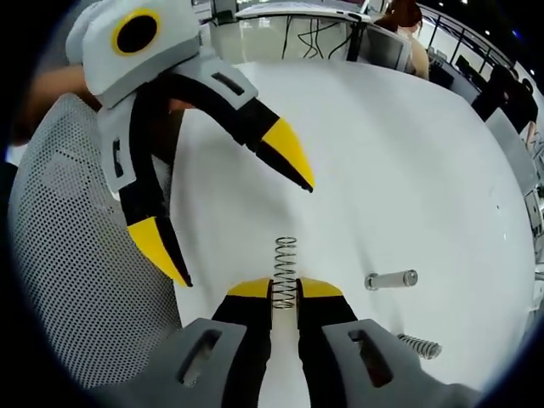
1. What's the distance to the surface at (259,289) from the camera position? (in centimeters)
9.0 centimetres
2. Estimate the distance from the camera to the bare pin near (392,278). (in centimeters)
10.3 centimetres
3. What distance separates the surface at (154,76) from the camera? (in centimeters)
7.4 centimetres
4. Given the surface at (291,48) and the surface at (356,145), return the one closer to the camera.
the surface at (356,145)
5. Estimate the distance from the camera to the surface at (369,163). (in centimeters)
19.3 centimetres
